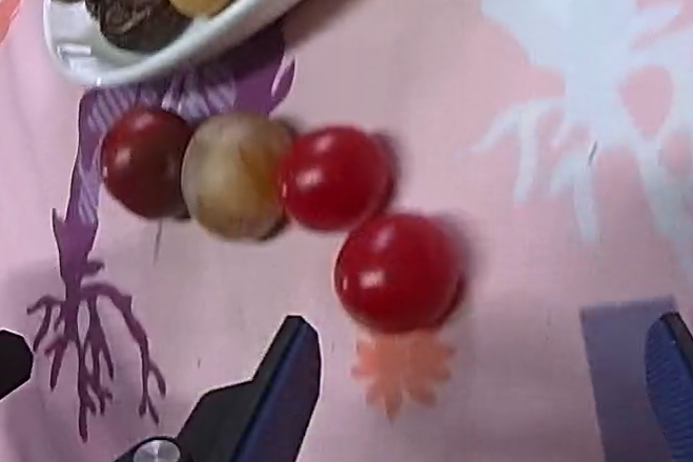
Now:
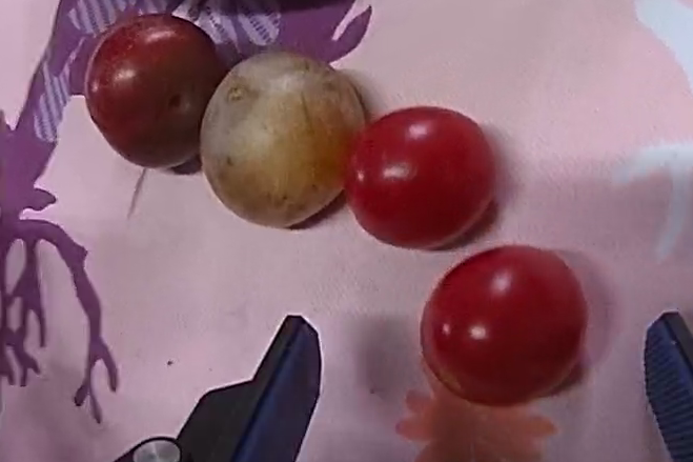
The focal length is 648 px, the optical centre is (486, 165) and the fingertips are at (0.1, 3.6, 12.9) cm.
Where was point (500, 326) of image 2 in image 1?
[388, 271]
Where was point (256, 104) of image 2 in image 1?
[208, 154]
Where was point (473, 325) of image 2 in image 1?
[366, 274]
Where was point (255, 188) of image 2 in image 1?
[220, 216]
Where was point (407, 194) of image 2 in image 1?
[321, 193]
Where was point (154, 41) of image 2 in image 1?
[139, 127]
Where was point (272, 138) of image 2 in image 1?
[223, 176]
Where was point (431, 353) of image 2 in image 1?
[343, 302]
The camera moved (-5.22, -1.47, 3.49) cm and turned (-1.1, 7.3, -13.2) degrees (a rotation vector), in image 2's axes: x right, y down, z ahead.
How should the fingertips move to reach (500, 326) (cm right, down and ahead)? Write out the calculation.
In image 1: (388, 271)
Lens distortion: small
Without the rotation = (388, 271) rotated by (1.1, -7.3, 13.2) degrees = (281, 226)
Disparity in x = 281 − 500 = -219 px
Pixels from centre = 281 − 486 = -205 px
Depth = (focal length × move right − pixels from centre × move ahead) ÷ disparity = (648 × (-5.22) − (-205) × 3.49) ÷ (-219) = (-3382.56 − (-715.45)) ÷ (-219) = -2667.11 ÷ (-219) = 12.2 cm
Right of the camera = (x − centre x) × depth ÷ focal length = (500 − 486) × 12.2 ÷ 648 = 0.3 cm
Down from the camera = (y − centre y) × depth ÷ focal length = (326 − 165) × 12.2 ÷ 648 = 3.0 cm
From the fingertips = (right, down, depth) − fingertips = (0.3, 3.0, 12.2) − (0.1, 3.6, 12.9) = (0.2, -0.6, -0.7) cm
Between the fingers? yes
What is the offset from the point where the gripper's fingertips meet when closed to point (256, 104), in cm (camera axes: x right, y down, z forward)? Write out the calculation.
In image 1: (208, 154)
Lens distortion: too large to triangulate
Estimated depth ≈ 13.5 cm
Right of the camera ≈ -5.0 cm
Down from the camera ≈ -1.3 cm
From the fingertips = (right, down, depth) − fingertips = (-5.0, -1.3, 13.5) − (0.1, 3.6, 12.9) = (-5.1, -4.9, 0.6) cm
Between the fingers? no
